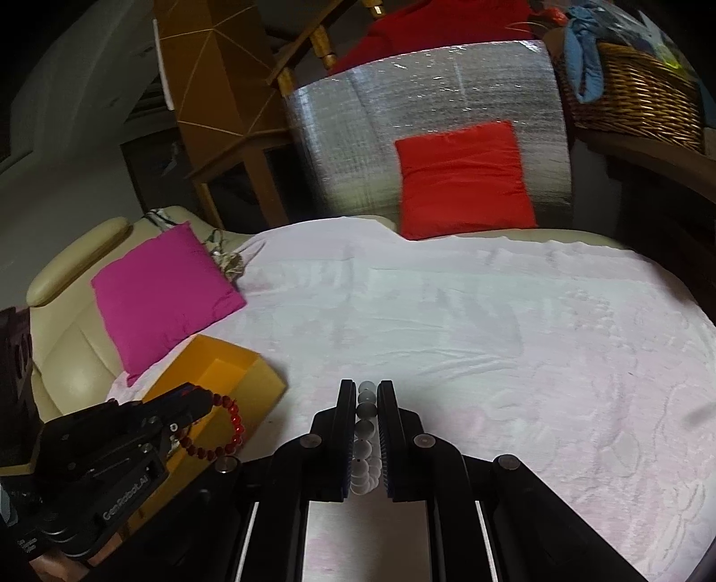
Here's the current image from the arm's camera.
Report the depth value at the point at (397,79). Answer in mm. A rough figure will do. Answer: roughly 678 millimetres
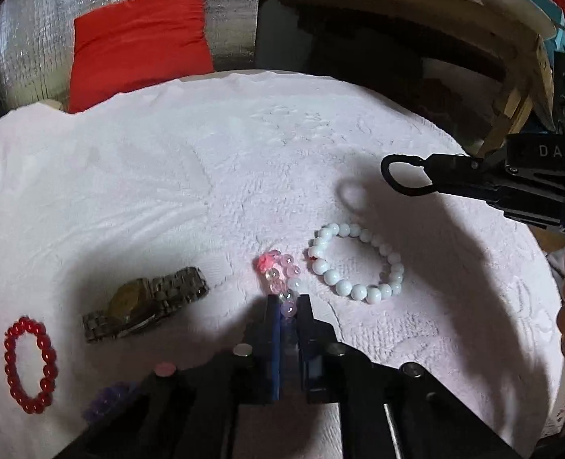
Report the depth value at the point at (411,298). Answer in mm. A rough figure will do. Answer: roughly 139 millimetres
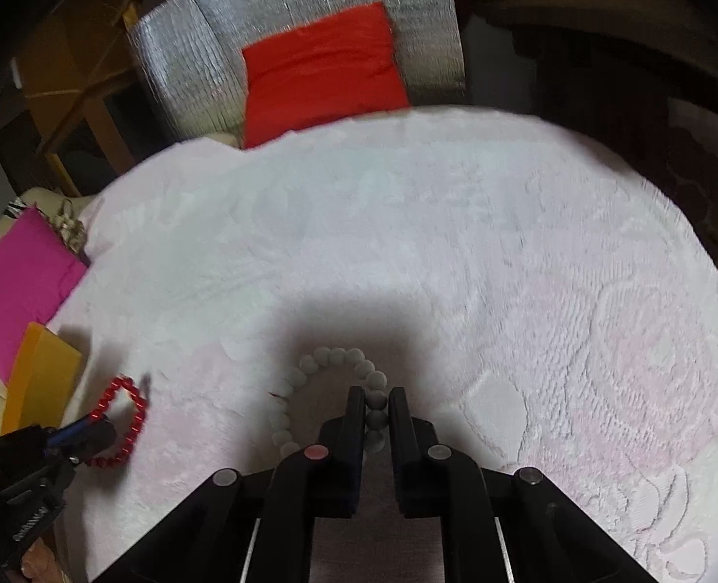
Report the depth value at the point at (364,552). Answer in mm. A rough figure will do. Answer: roughly 90 millimetres
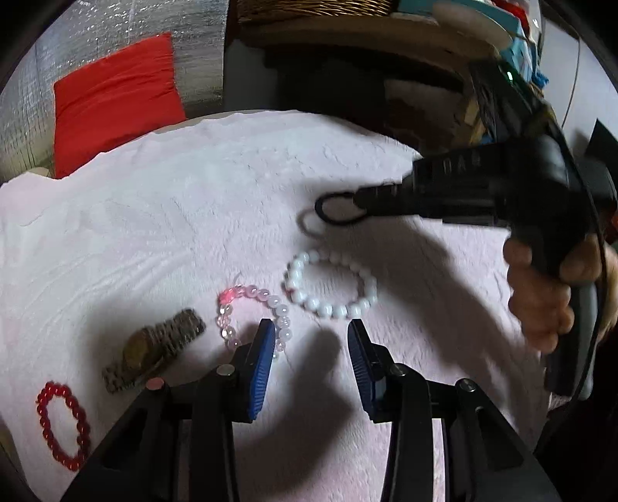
Report the depth value at the point at (301,159). Answer in mm. A rough figure will do. Answer: roughly 275 millimetres
